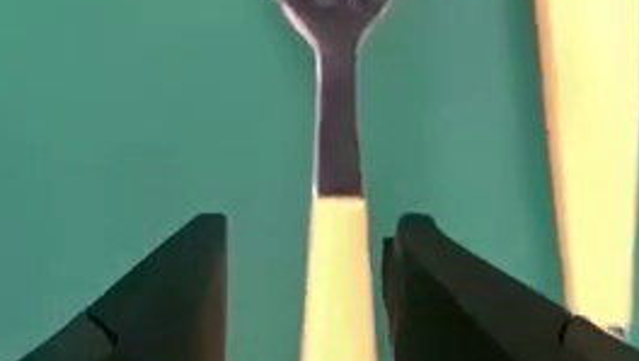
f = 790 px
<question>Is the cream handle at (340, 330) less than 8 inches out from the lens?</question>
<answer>yep</answer>
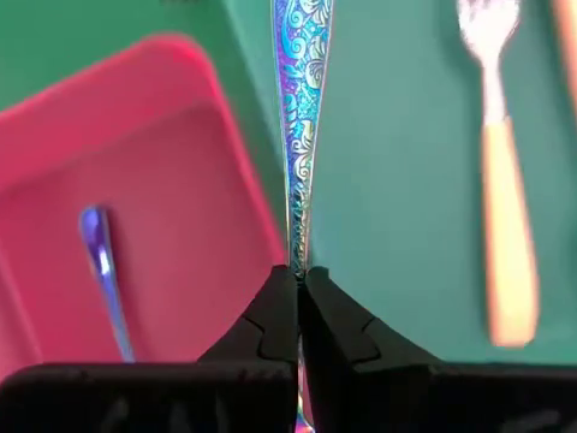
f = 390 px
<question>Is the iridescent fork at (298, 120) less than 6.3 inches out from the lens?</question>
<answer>yep</answer>
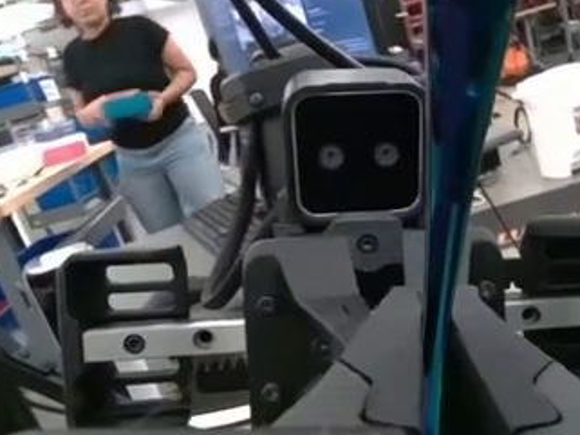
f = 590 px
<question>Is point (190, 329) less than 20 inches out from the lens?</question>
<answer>yep</answer>
